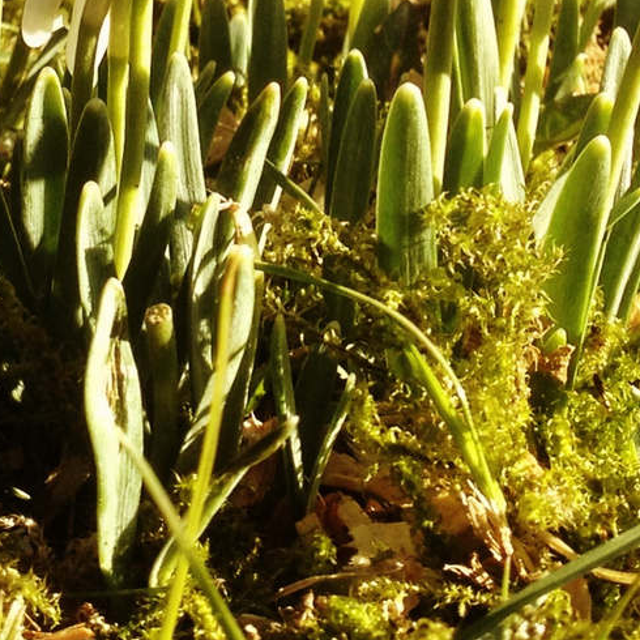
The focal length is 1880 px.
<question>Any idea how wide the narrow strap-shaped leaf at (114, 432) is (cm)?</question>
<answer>approximately 0.6 centimetres</answer>
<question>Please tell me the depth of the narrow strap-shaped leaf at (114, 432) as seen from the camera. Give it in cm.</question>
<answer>approximately 22.0 centimetres</answer>
